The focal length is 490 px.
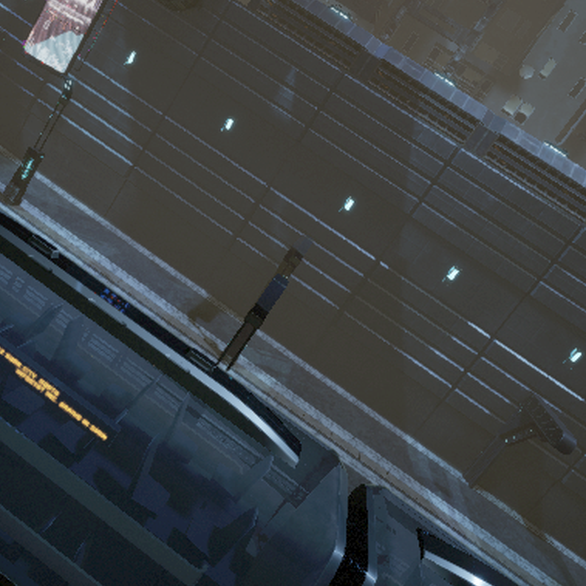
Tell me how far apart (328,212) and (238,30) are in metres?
9.24

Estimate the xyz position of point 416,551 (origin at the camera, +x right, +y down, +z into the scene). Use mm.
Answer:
(3764, 7764, 16861)

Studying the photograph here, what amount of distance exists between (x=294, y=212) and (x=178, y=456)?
15918 mm

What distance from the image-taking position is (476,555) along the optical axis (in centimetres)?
1897

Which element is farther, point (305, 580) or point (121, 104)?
point (121, 104)

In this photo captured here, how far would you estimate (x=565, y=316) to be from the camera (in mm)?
22038

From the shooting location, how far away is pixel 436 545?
23.6 ft

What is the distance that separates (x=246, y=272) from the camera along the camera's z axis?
2351 cm

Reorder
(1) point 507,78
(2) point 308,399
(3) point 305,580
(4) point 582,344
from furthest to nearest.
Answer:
(1) point 507,78 > (4) point 582,344 > (2) point 308,399 > (3) point 305,580

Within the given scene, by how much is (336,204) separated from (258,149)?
172 inches

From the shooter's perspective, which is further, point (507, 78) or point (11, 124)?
point (507, 78)

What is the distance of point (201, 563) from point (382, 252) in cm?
1751

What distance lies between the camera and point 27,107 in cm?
2264

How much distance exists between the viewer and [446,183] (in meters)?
21.2

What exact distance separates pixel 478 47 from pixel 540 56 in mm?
5632

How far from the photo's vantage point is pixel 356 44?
2061cm

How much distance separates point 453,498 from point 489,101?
78.4 feet

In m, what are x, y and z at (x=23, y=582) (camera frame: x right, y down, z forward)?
(-3.32, 3.47, 6.50)

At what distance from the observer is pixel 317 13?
20670 mm

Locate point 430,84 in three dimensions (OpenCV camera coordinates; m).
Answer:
(6.03, -9.27, 20.92)

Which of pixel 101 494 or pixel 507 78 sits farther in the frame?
pixel 507 78

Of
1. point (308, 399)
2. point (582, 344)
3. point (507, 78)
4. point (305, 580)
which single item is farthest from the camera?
point (507, 78)

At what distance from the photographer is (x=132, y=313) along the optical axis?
22.6 feet
